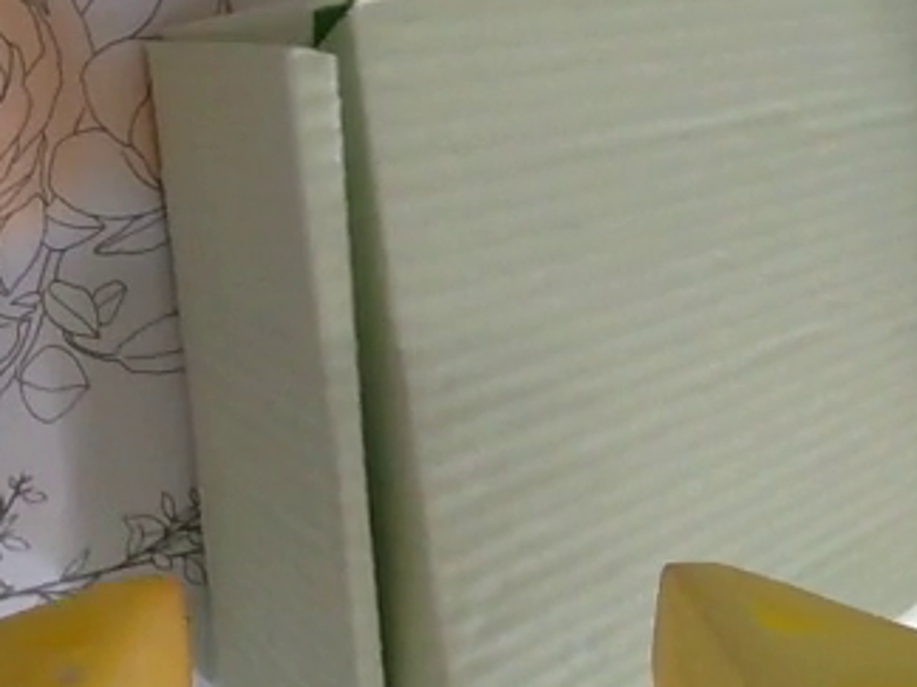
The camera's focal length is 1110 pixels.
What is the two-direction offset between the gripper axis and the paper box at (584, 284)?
19 millimetres to the right, then 9 millimetres up
